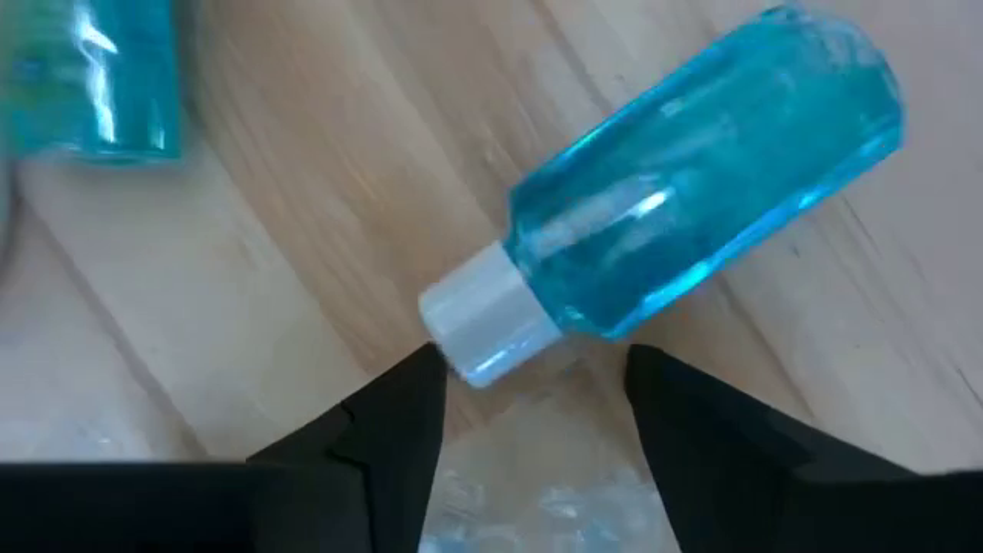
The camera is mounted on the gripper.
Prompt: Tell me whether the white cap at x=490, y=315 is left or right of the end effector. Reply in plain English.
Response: Relative to the gripper, the white cap at x=490, y=315 is on the left.

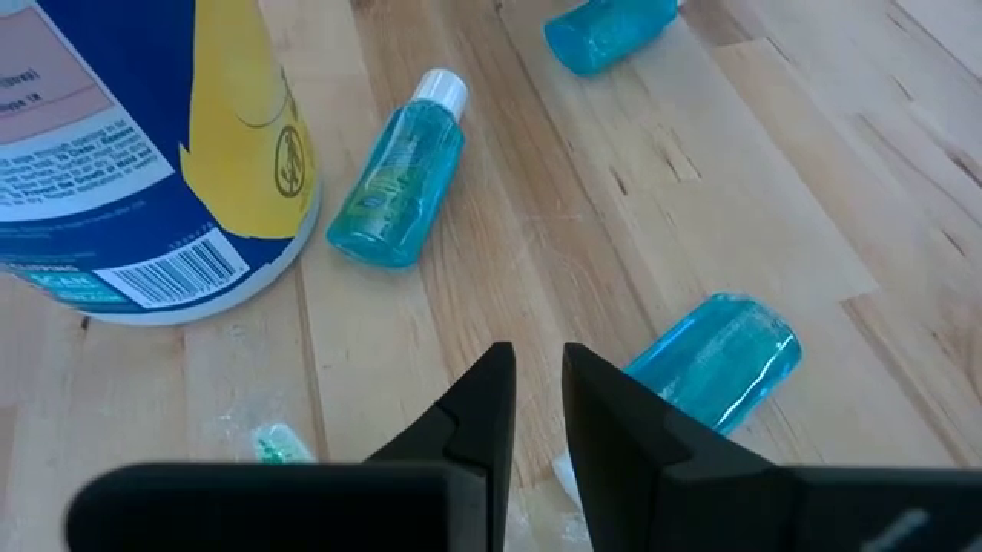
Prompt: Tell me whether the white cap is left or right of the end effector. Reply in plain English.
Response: Relative to the gripper, the white cap is on the left.

